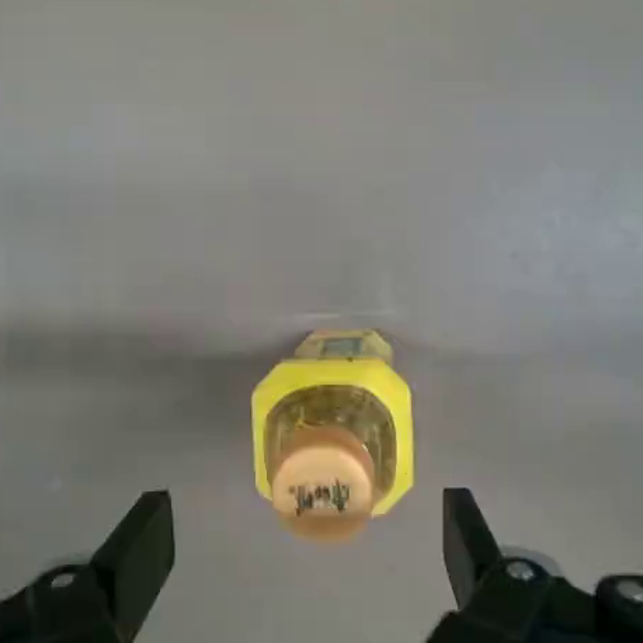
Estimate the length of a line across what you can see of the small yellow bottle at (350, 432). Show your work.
Real size ≈ 5.4 cm
Endpoints: (254, 437), (412, 430)
Size in the image = √((412 - 254)² + (437 - 430)²) = 158 px
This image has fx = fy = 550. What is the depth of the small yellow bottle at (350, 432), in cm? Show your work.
Depth = focal length · real size / size in the image = 550 · 5.4 / 158 = 18.8 cm
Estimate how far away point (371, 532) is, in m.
0.366
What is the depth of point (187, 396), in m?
0.365
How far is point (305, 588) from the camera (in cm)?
36.9
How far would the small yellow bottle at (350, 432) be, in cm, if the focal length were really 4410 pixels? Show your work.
Depth = focal length · real size / size in the image = 4410 · 5.4 / 158 = 150.7 cm
